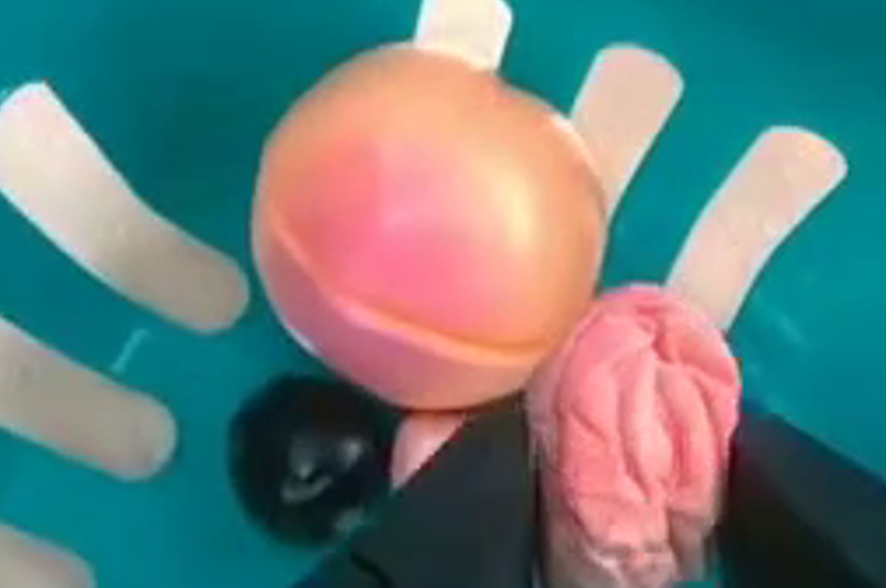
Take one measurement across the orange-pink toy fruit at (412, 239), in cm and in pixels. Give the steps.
Physical size ≈ 4.8 cm
Edge pixels: (322, 361), (524, 92)
Size in pixels = √((524 - 322)² + (361 - 92)²) = 336 px
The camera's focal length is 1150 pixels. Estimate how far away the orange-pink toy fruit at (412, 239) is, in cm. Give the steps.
Depth = focal length · physical size / size in pixels = 1150 · 4.8 / 336 = 16.4 cm
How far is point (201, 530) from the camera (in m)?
0.18
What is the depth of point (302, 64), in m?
0.17
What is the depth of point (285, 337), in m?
0.19
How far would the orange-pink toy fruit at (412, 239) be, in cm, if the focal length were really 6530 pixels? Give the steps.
Depth = focal length · physical size / size in pixels = 6530 · 4.8 / 336 = 93.3 cm
